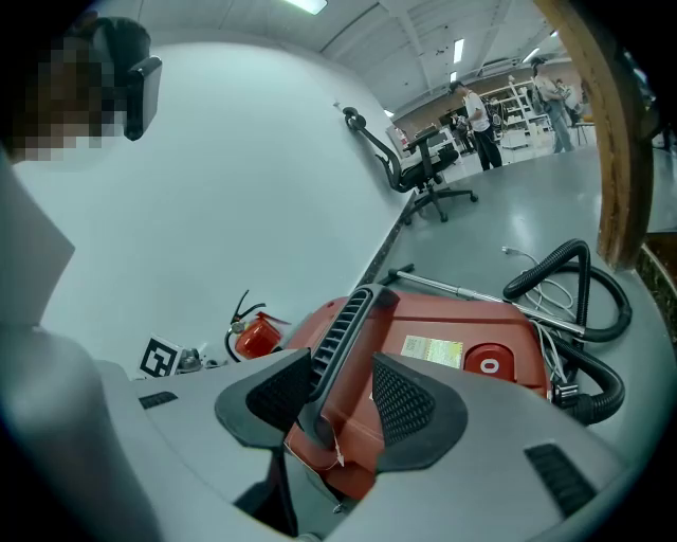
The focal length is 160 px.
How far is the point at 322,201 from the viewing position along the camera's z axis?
799 mm

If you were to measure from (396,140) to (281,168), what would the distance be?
2006mm

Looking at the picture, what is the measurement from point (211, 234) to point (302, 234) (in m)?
0.363

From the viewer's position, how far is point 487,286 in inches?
19.99

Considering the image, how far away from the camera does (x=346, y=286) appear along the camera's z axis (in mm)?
837

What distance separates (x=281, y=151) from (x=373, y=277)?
872 mm

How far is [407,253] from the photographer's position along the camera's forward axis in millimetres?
1033

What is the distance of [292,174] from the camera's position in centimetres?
68.9

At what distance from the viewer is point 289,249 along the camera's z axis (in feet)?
2.098

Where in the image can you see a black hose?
(583, 284)

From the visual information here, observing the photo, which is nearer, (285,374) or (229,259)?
(285,374)

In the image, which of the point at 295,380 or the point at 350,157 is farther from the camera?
the point at 350,157

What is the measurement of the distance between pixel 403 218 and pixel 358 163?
65.7 cm

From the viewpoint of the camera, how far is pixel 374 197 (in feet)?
3.894

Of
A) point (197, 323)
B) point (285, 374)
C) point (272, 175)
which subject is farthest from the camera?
point (272, 175)

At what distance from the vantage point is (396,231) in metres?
1.332

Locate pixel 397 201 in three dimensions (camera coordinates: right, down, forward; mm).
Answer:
(550, -694, 1489)

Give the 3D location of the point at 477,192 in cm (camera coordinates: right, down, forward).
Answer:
(123.8, -72.1, 111.8)
